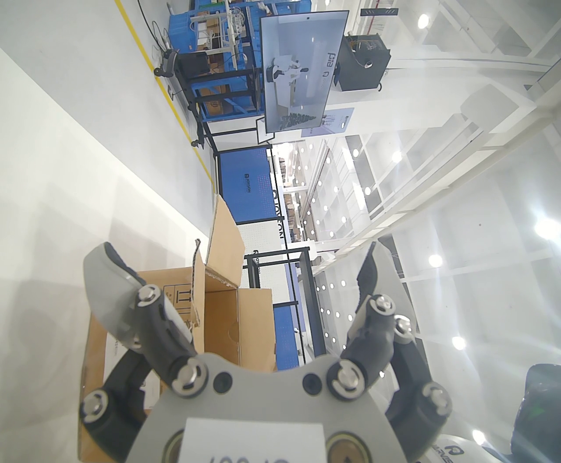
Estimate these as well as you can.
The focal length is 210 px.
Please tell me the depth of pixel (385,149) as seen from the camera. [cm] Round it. Roughly 464 centimetres.
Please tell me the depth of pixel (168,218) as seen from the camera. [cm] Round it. Roughly 54 centimetres.
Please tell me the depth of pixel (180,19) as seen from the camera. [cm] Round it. Roughly 232 centimetres.
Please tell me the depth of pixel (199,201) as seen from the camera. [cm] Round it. Roughly 288 centimetres.
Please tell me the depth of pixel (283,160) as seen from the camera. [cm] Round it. Roughly 547 centimetres.
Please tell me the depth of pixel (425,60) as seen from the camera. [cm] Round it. Roughly 292 centimetres.
